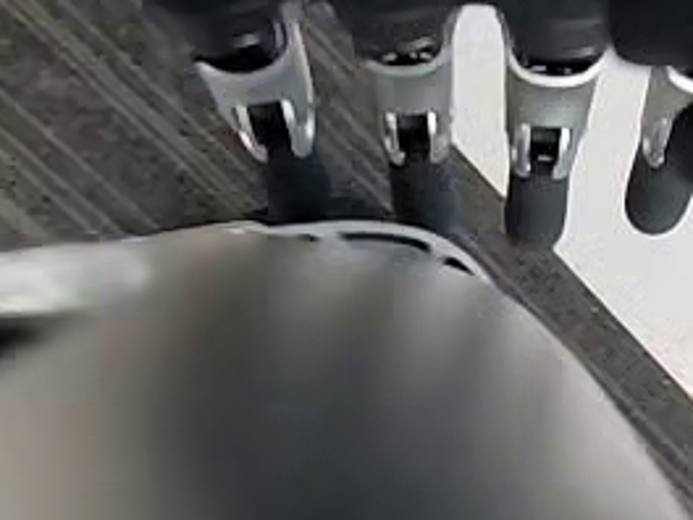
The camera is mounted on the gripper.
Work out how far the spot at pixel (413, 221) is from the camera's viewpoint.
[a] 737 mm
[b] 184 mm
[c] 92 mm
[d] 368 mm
b
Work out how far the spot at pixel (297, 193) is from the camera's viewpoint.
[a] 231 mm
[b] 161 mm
b
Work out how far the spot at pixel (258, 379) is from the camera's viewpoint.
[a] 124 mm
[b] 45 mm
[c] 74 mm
a
